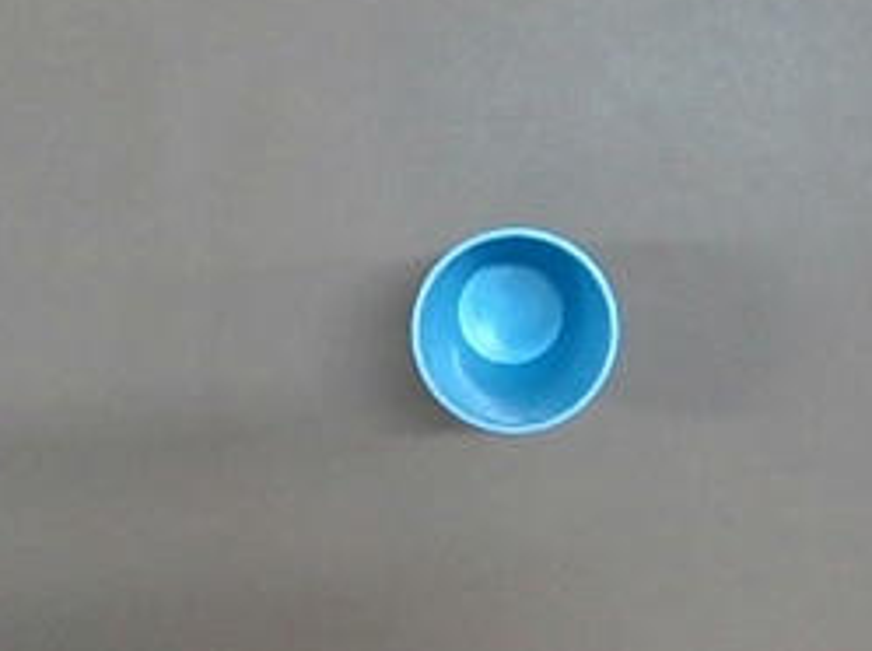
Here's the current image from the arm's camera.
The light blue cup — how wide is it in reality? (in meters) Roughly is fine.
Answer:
0.09 m
